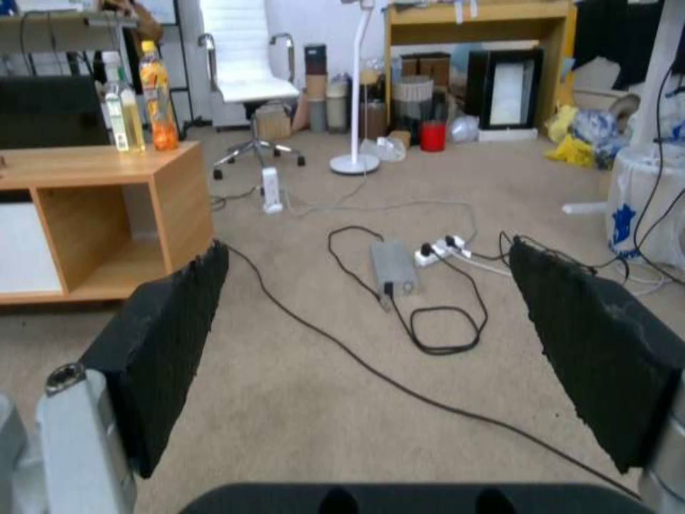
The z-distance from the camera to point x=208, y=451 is 2.3 feet.
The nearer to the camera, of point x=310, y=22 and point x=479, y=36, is point x=479, y=36.
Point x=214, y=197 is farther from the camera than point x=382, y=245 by 2.1 feet.
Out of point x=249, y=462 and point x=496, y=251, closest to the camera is point x=249, y=462.
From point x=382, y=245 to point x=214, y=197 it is 3.6 feet.
